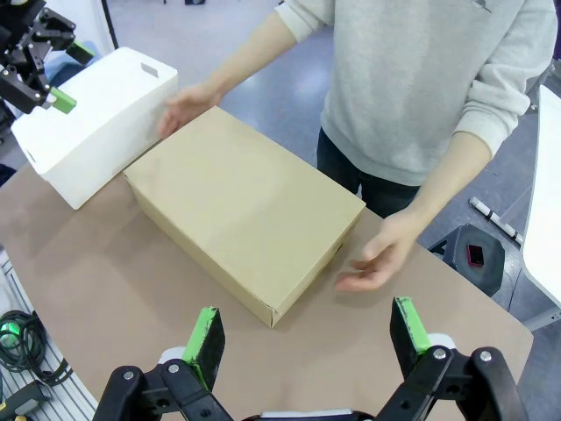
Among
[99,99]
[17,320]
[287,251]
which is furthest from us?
[99,99]

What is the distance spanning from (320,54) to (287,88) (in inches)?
24.40

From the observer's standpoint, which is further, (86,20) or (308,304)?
(86,20)

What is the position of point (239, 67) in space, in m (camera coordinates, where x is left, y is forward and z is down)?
(0.078, 0.576, -0.299)

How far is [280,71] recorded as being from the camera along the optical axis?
2.400m

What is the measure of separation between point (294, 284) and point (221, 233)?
4.83 inches

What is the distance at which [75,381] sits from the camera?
0.516 metres

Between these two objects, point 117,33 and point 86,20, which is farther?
point 117,33

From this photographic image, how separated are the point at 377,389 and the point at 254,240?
307 mm

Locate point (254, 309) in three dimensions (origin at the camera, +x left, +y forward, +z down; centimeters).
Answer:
(3.6, 45.6, 13.4)

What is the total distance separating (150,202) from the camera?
46.2cm

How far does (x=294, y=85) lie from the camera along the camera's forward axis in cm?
229.9

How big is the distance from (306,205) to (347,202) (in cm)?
6.3

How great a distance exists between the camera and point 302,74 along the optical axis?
2.379 m

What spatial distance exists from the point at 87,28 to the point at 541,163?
2808mm

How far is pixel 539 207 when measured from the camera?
613 mm

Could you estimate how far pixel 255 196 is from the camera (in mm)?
467

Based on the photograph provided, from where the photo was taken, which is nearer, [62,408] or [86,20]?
[62,408]

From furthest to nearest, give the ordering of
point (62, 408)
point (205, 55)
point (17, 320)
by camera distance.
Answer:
point (205, 55), point (17, 320), point (62, 408)

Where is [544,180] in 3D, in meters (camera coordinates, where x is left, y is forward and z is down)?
(-0.749, 0.665, -0.108)

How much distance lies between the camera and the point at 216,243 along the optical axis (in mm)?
428

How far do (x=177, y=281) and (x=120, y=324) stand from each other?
128 mm

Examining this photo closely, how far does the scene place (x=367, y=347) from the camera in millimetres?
473
